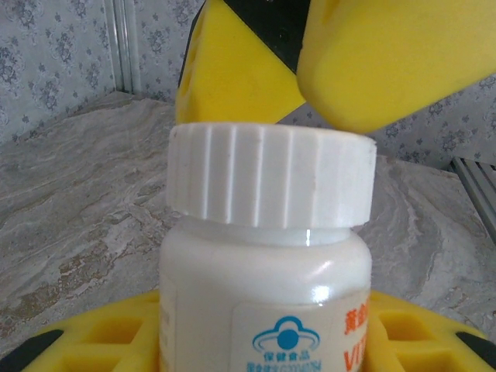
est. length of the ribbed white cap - 0.038m
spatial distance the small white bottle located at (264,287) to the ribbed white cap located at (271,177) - 0.016m
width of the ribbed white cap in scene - 0.015m
